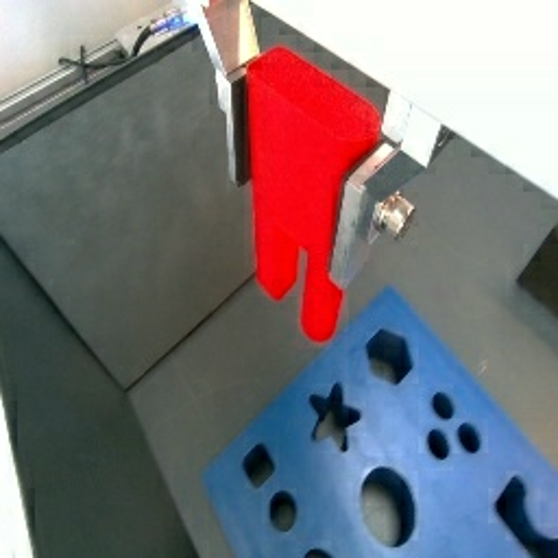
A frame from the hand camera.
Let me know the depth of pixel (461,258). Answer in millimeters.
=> That's 419 mm.
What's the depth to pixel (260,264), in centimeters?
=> 19 cm or so.
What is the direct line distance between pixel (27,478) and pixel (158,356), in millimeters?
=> They're about 182 mm apart.
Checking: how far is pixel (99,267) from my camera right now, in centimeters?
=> Approximately 35 cm.
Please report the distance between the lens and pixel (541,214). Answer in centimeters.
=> The depth is 44 cm.
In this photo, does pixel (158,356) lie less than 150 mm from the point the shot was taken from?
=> No.
